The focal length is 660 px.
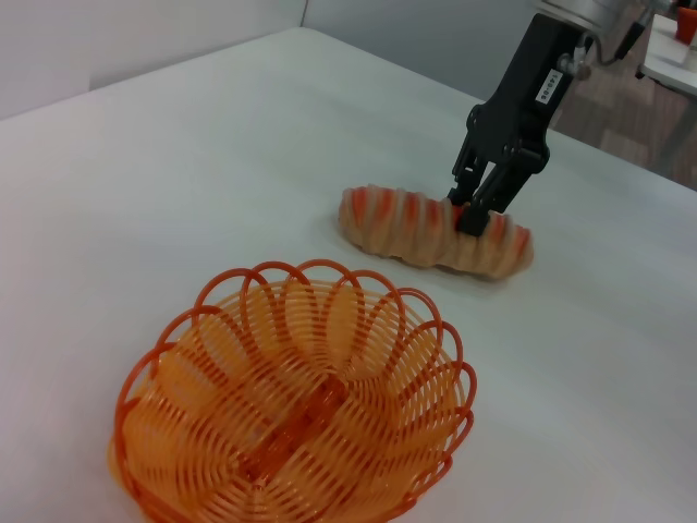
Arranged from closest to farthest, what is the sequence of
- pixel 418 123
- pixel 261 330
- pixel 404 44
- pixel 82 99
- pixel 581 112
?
pixel 261 330, pixel 82 99, pixel 418 123, pixel 404 44, pixel 581 112

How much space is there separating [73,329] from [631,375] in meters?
0.336

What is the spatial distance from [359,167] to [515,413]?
273mm

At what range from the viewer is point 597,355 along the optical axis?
437mm

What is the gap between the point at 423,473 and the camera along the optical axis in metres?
0.262

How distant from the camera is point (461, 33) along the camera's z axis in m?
0.860

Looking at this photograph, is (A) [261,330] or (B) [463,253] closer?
(A) [261,330]

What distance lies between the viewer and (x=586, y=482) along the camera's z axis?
13.45 inches

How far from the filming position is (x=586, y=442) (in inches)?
14.40

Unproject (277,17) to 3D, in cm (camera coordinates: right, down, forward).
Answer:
(-7.6, -29.2, 78.9)

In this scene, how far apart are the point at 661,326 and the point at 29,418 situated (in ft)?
1.382

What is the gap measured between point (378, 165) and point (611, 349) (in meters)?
0.248

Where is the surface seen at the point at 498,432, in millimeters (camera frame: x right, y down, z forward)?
(83, 88, 353)

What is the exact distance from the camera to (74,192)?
42.3 centimetres

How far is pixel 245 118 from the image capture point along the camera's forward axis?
0.586 m

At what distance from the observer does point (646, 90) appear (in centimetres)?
357.2

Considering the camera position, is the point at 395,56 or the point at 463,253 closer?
the point at 463,253

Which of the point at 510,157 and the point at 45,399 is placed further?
the point at 510,157

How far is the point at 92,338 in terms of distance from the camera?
1.077ft

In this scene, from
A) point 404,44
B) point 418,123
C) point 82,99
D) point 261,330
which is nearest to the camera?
point 261,330

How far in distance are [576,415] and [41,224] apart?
326 mm

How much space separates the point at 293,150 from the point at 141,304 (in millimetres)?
244

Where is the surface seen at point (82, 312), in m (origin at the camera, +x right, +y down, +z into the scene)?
(-0.132, 0.024, 0.341)
